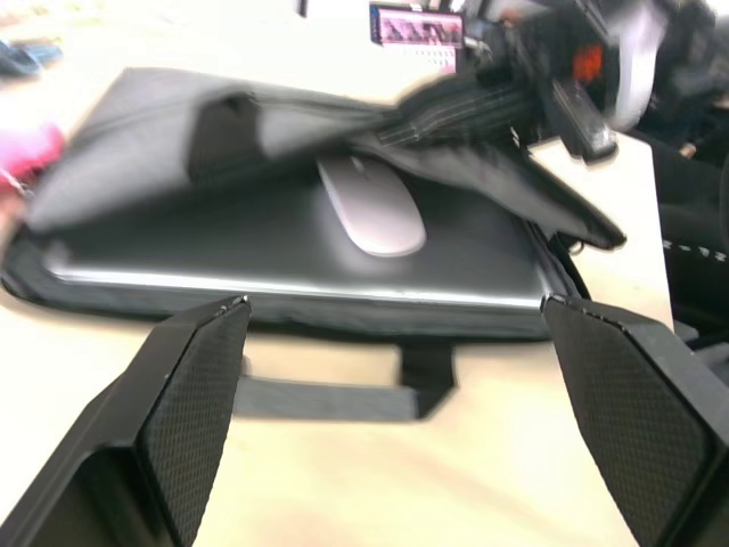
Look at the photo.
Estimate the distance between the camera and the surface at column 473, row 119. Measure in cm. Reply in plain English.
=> The estimated depth of the surface at column 473, row 119 from the camera is 22.8 centimetres.
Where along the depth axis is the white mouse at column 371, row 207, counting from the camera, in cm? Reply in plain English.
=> The photo places the white mouse at column 371, row 207 at a depth of 26.9 centimetres.
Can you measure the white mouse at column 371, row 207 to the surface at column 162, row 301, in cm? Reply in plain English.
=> distance from the white mouse at column 371, row 207 to the surface at column 162, row 301 is roughly 12.7 centimetres
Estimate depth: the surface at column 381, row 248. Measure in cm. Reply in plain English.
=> Looking through the camera, the surface at column 381, row 248 is about 25.1 centimetres away.
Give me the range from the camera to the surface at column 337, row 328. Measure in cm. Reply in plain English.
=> Looking through the camera, the surface at column 337, row 328 is about 22.4 centimetres away.
